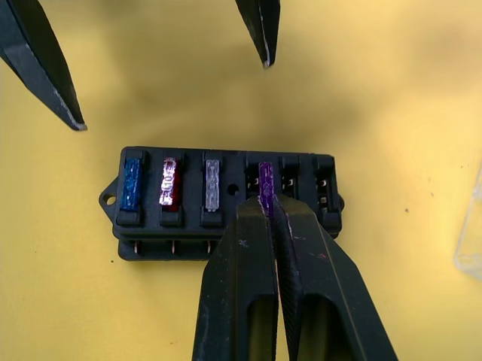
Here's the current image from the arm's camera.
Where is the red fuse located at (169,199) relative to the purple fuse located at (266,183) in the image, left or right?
Left
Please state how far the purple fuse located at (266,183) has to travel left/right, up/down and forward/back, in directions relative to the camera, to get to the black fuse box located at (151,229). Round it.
Left: 4cm, down: 2cm and forward: 1cm
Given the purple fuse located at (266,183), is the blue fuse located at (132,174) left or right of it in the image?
Left
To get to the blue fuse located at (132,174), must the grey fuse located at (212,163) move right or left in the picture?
Left
